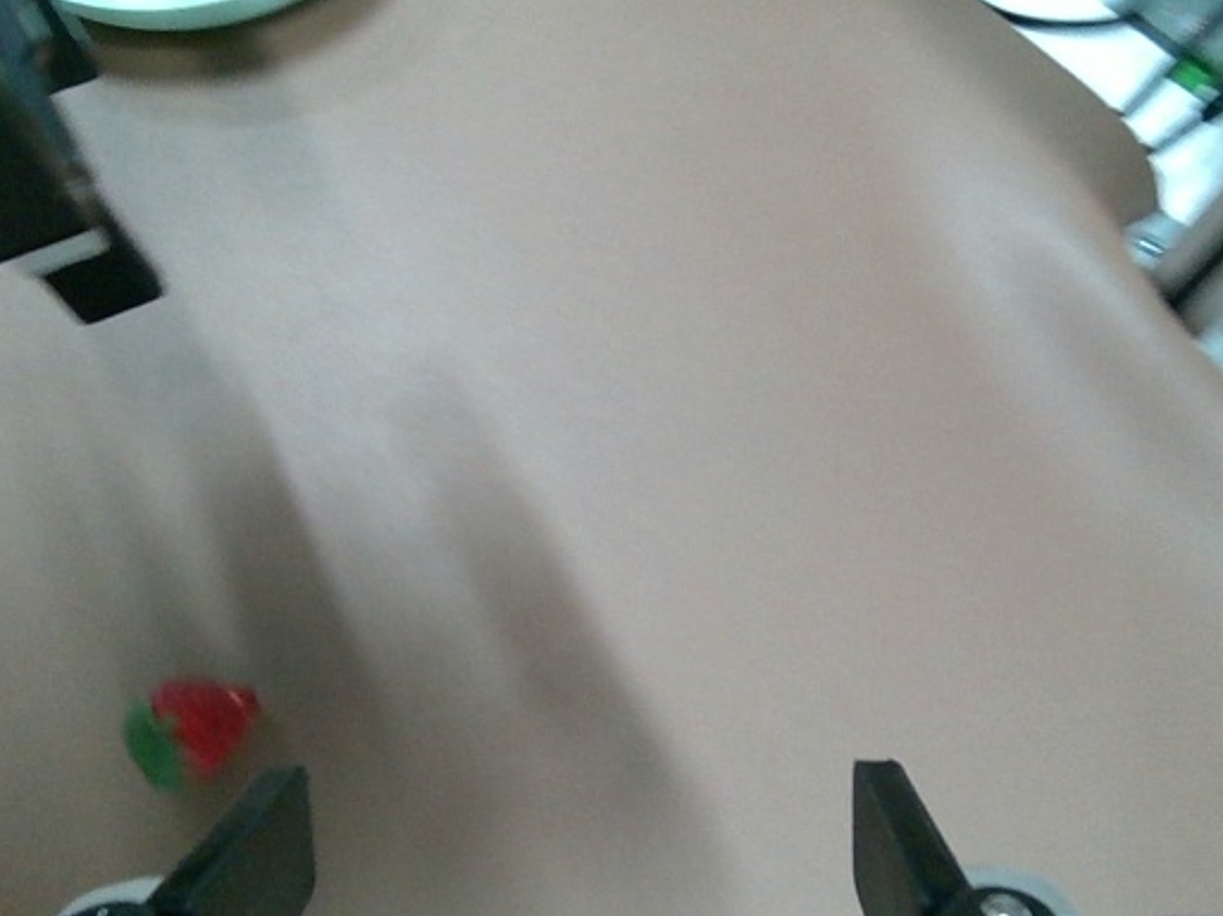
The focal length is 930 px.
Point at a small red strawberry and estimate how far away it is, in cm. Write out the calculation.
Position in the image: (187, 728)
Edges: (144, 770), (228, 686)
Span in the image = √((228 − 144)² + (770 − 686)²) = 119 px
Actual span ≈ 3.5 cm
Depth = focal length × actual span ÷ span in the image = 930 × 3.5 ÷ 119 = 27.4 cm
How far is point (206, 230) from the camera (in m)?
0.368
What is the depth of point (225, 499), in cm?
32.0
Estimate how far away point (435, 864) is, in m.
0.274
